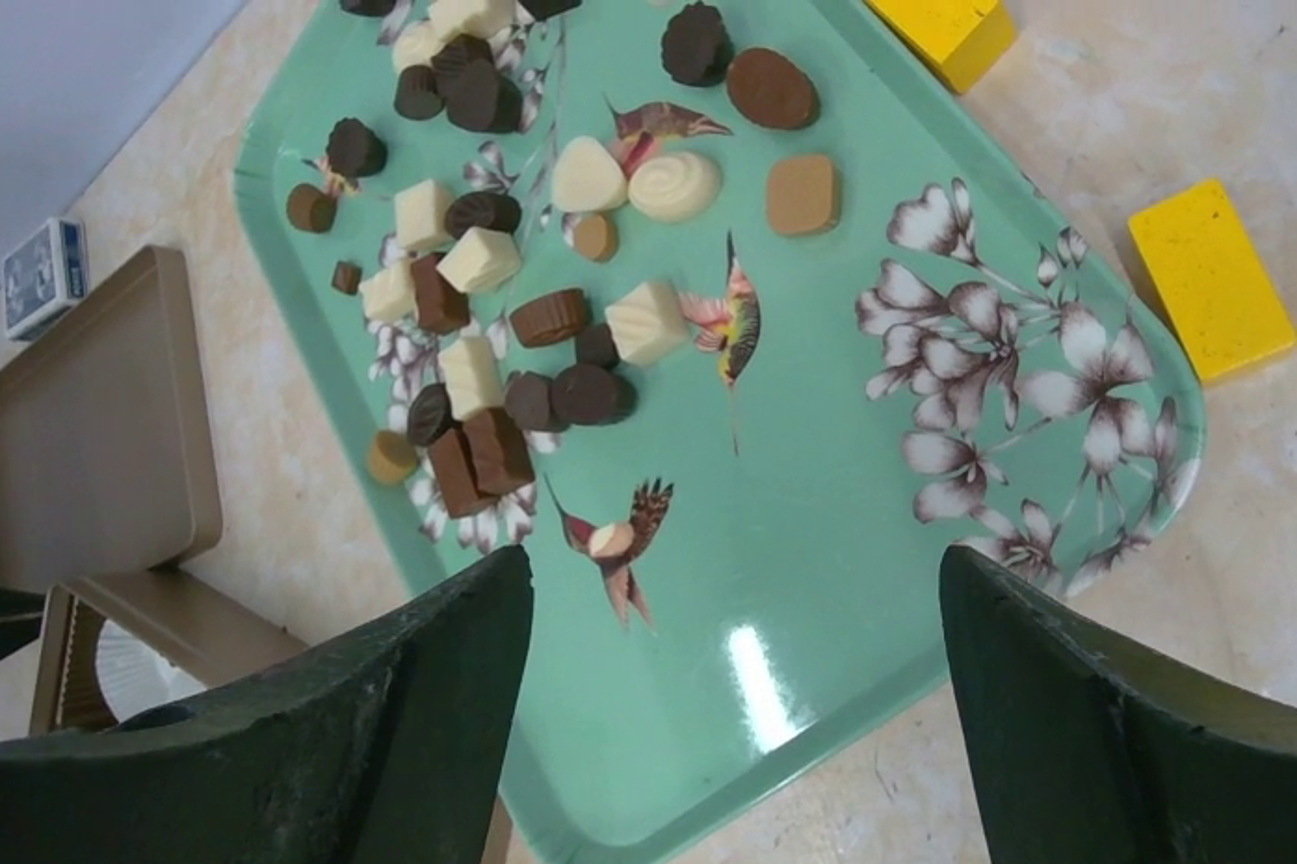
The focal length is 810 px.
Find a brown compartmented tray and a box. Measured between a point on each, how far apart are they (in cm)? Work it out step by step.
Brown compartmented tray: at (93, 469), depth ≈ 56.3 cm
Box: at (43, 270), depth ≈ 56.9 cm
Difference across the image ≈ 14.8 cm
Depth difference = 56.9 − 56.3 = 0.6 cm
Straight-line distance = √(difference across the image² + depth difference²) = √(14.8² + 0.6²) = 14.8 cm
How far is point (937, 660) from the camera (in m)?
0.26
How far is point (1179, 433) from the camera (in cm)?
22.5
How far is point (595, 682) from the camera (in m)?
0.34
